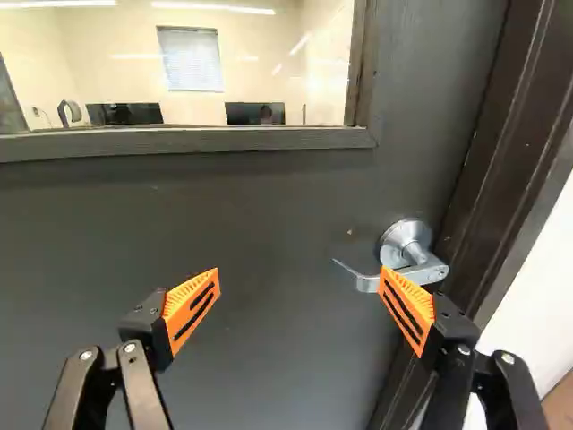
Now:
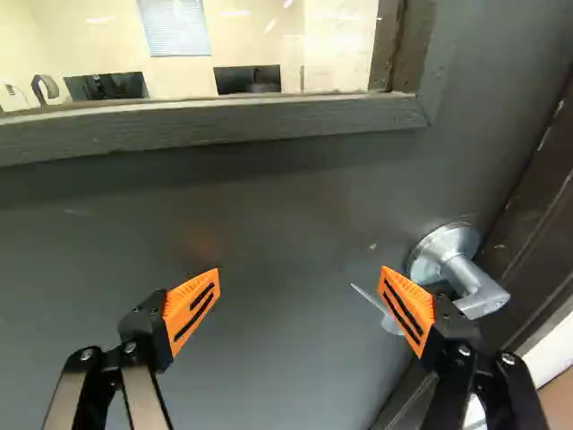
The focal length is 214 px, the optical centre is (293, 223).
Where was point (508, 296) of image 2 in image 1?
[447, 267]
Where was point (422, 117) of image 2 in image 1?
[372, 141]
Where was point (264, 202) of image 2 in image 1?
[272, 191]
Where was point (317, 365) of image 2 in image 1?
[308, 345]
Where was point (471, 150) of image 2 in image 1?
[412, 164]
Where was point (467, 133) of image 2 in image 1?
[407, 152]
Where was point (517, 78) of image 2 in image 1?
[437, 118]
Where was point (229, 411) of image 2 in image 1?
[229, 391]
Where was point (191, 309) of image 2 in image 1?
on the gripper
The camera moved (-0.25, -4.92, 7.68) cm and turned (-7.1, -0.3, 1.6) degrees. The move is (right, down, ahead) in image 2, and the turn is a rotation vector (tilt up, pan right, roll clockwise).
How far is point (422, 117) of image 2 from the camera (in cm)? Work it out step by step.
Match in image 1: (372, 141)
Lens distortion: small
With the camera's turn undone = (372, 141) rotated by (7.1, 0.3, -1.6) degrees = (375, 106)
Disparity in x = 375 - 422 = -47 px
Pixels from centre = 375 - 293 = 82 px
Depth = (focal length * move right - pixels from centre * move ahead) / disparity = (214 * (-0.25) - 82 * 7.68) / (-47) = (-53.5 - 629.76) / (-47) = -683.26 / (-47) = 14.5 cm
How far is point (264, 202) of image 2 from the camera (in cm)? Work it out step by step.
Match in image 1: (272, 191)
Lens distortion: small
With the camera's turn undone = (272, 191) rotated by (7.1, 0.3, -1.6) degrees = (271, 164)
Disparity in y = 164 - 202 = -38 px
Pixels from centre = 164 - 223 = -59 px
Depth = (focal length * move down - pixels from centre * move ahead) / disparity = (214 * (-4.92) - (-59) * 7.68) / (-38) = (-1052.88 - (-453.12)) / (-38) = -599.76 / (-38) = 15.8 cm
